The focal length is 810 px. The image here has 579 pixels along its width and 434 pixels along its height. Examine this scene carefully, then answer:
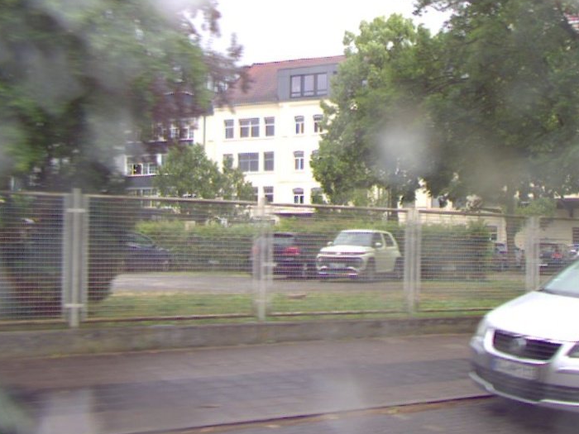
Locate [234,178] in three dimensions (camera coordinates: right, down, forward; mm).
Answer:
(-4899, -3263, 72179)

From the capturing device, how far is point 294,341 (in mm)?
10626

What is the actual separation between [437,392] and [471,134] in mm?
13137

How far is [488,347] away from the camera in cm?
726

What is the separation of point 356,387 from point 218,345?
276 centimetres

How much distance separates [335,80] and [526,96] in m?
20.3

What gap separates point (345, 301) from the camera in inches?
526

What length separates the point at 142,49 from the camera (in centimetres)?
983

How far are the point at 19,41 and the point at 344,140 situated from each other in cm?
3048

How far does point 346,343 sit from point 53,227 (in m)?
4.32

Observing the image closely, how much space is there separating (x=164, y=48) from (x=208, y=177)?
5799 cm

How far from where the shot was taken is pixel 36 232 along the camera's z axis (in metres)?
11.3

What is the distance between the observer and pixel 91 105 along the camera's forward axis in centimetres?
983

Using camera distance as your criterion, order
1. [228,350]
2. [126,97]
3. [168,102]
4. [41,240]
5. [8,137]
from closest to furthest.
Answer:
[8,137]
[228,350]
[126,97]
[41,240]
[168,102]

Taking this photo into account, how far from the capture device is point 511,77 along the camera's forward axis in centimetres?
2004

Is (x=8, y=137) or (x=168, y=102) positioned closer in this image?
(x=8, y=137)

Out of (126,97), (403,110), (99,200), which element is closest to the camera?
(126,97)

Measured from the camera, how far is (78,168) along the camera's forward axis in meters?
11.4

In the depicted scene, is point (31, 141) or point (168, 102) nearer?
point (31, 141)

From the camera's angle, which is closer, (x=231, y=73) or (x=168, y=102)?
(x=231, y=73)

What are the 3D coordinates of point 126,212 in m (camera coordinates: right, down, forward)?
(-2.42, -0.06, 12.07)

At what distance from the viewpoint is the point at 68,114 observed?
9666mm

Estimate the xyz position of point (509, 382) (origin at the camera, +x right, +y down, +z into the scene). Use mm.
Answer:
(1907, 1379, 7030)
